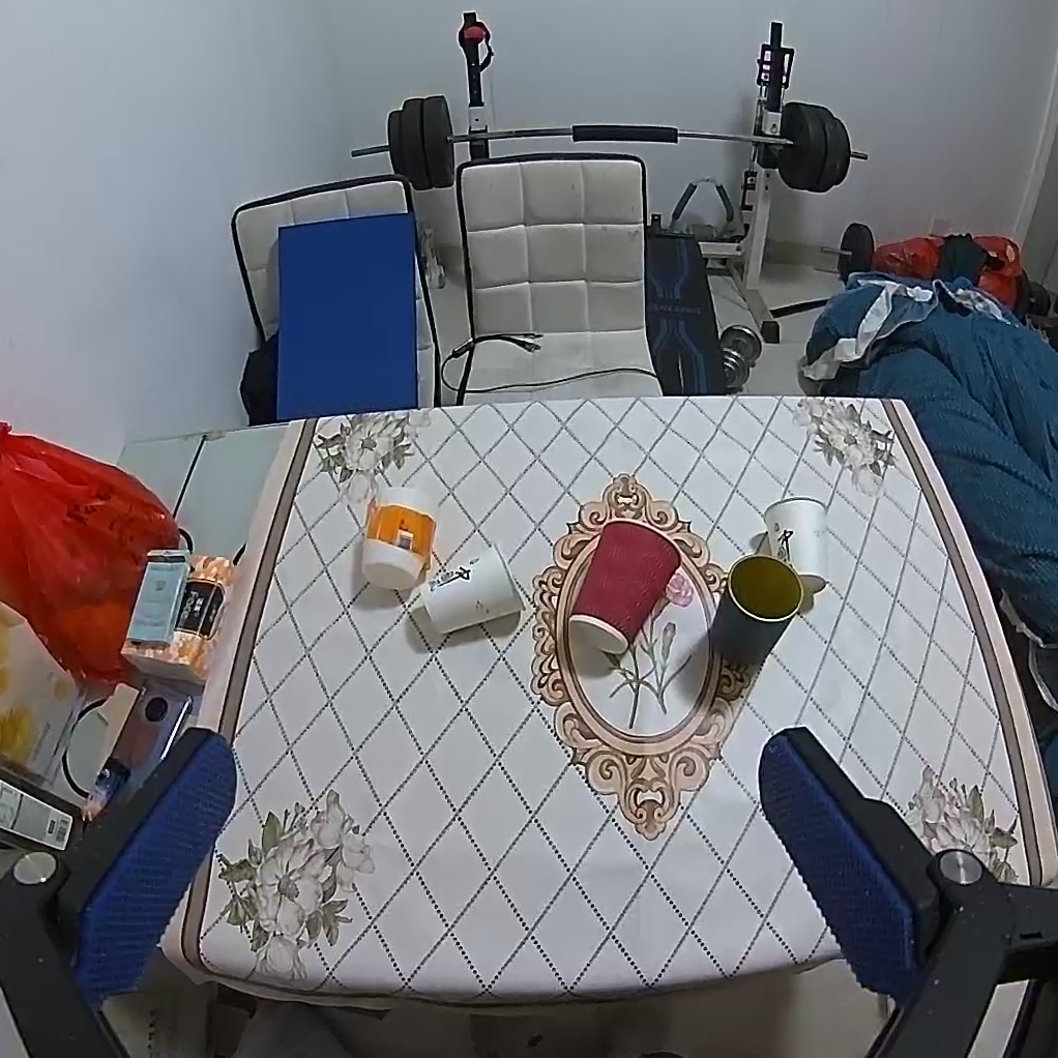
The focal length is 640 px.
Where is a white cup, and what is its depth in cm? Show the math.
Position in the image: (477, 591)
Opposite edges: (427, 614), (513, 576)
Span in pixels = √((513 - 427)² + (614 - 576)²) = 94 px
Physical span ≈ 9.3 cm
Distance from the camera = focal length · physical span / span in pixels = 640 · 9.3 / 94 = 63.3 cm
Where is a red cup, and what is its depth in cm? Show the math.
Position in the image: (633, 563)
Opposite edges: (584, 574), (656, 602)
Span in pixels = √((656 - 584)² + (602 - 574)²) = 77 px
Physical span ≈ 7.6 cm
Distance from the camera = focal length · physical span / span in pixels = 640 · 7.6 / 77 = 63.2 cm
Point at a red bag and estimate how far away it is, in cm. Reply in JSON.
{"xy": [63, 530], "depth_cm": 58.7}
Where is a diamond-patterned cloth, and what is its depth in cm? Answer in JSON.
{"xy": [471, 867], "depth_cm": 51.5}
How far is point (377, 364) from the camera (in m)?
1.260
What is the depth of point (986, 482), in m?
1.169
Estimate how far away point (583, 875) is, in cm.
50.2
